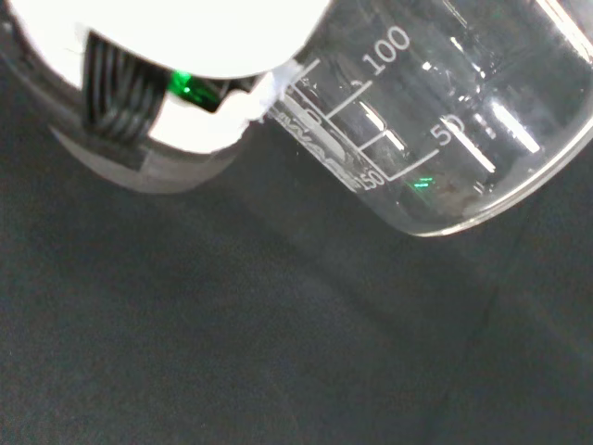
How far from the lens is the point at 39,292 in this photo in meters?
0.236

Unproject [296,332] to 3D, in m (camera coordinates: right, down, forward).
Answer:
(-0.001, 0.056, 0.290)

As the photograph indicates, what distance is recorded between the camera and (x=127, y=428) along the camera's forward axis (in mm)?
252

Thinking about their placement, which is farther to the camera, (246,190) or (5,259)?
(246,190)

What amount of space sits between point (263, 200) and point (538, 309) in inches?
8.03

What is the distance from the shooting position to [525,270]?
363mm

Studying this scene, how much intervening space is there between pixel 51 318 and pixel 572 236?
12.65 inches

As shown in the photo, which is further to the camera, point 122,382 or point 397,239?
point 397,239

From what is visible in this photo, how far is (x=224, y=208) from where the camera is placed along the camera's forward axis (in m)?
0.273

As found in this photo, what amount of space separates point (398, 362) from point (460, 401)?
0.053 m

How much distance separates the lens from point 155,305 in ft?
0.846

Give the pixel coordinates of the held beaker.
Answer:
(435, 120)

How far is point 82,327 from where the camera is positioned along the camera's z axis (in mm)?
244

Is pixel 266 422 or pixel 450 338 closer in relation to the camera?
pixel 266 422

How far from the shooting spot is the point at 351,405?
0.305m

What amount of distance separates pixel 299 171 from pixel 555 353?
219 mm

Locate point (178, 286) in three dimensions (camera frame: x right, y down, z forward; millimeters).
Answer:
(-56, 29, 262)

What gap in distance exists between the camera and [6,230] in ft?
0.757
